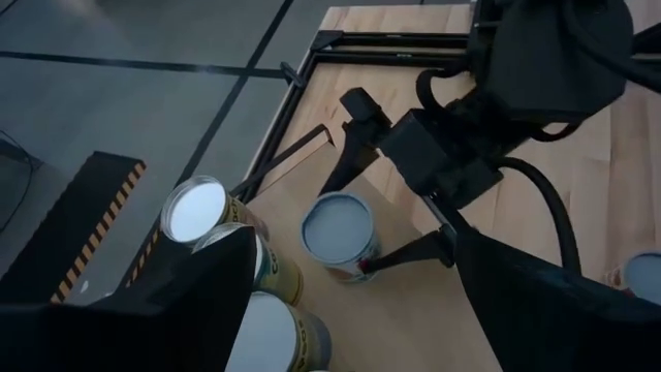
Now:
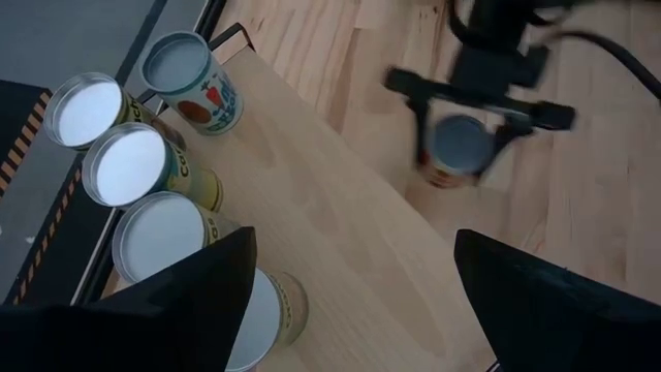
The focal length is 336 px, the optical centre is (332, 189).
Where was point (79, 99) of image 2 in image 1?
[188, 197]
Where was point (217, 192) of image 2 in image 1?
[298, 284]
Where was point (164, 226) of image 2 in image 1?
[258, 326]
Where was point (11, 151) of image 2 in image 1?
[106, 213]
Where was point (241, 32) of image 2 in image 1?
[324, 132]
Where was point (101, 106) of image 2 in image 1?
[205, 205]
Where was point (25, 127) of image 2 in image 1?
[119, 192]
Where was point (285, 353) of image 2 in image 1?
out of view
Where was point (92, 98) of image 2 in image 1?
[199, 197]
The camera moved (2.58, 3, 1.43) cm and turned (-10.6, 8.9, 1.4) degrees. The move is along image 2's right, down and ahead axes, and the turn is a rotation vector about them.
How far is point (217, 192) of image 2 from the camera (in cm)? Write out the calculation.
In image 1: (298, 284)
Lens distortion: small
Corrected for the turn = (298, 284) rotated by (10.6, -8.9, -1.4) degrees = (248, 222)
Disparity in x = 248 - 217 = 31 px
Pixels from centre = 248 - 332 = -84 px
Depth = (focal length × move right - pixels from centre × move ahead) / disparity = (336 × 2.58 - (-84) × 1.43) / 31 = (866.88 - (-120.12)) / 31 = 987 / 31 = 31.8 cm
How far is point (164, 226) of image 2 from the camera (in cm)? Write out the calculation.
In image 1: (258, 326)
Lens distortion: small
Corrected for the turn = (258, 326) rotated by (10.6, -8.9, -1.4) degrees = (209, 265)
Disparity in x = 209 - 164 = 45 px
Pixels from centre = 209 - 332 = -123 px
Depth = (focal length × move right - pixels from centre × move ahead) / disparity = (336 × 2.58 - (-123) × 1.43) / 45 = (866.88 - (-175.89)) / 45 = 1042.77 / 45 = 23.2 cm
